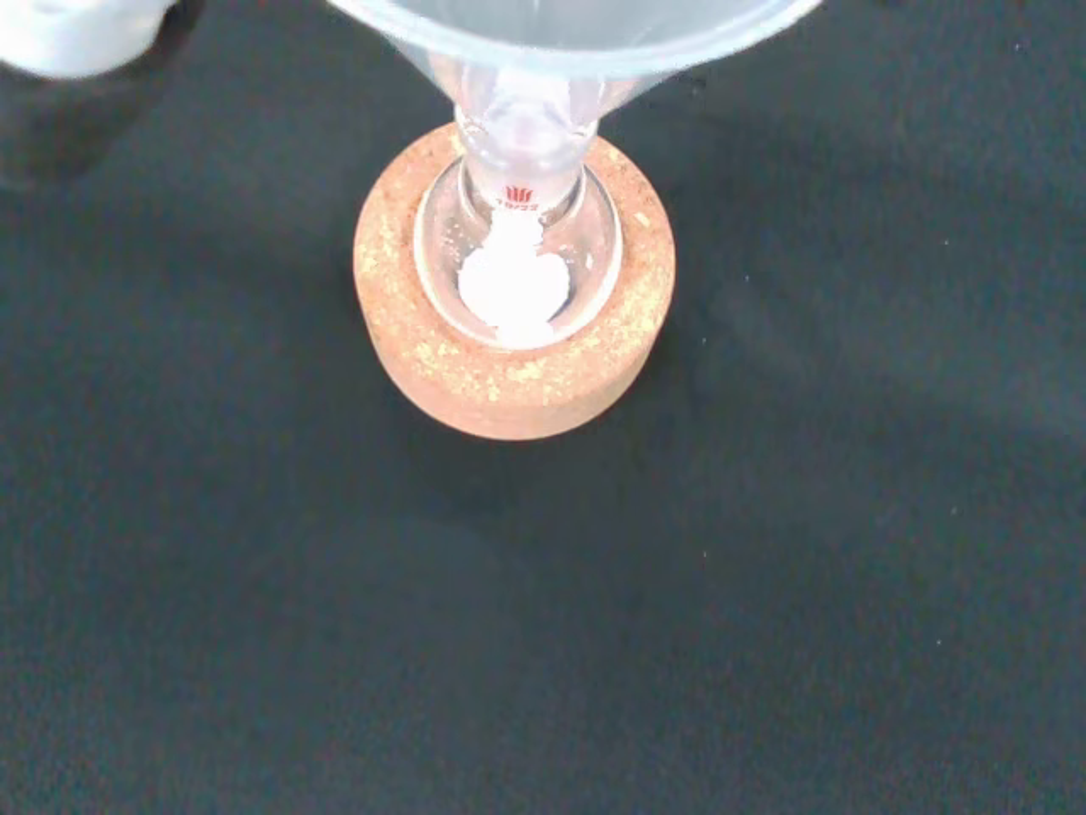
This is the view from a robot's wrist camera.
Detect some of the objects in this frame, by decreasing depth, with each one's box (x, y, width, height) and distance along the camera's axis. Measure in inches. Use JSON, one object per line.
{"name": "white powder", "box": [458, 209, 112, 139], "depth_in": 9.6}
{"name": "clear plastic funnel", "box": [329, 0, 492, 350], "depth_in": 9.2}

